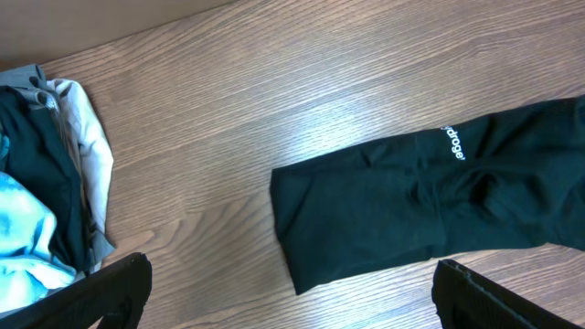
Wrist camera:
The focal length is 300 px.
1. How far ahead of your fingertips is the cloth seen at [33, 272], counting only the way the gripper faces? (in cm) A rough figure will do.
12 cm
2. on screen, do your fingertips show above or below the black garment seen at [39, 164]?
below
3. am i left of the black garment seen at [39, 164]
no
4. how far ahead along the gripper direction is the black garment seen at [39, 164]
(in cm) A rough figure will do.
19 cm
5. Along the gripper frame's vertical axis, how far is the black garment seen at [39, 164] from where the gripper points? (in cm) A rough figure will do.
down 5 cm
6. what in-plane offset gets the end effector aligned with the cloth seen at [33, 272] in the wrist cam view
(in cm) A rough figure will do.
left 23 cm / down 13 cm
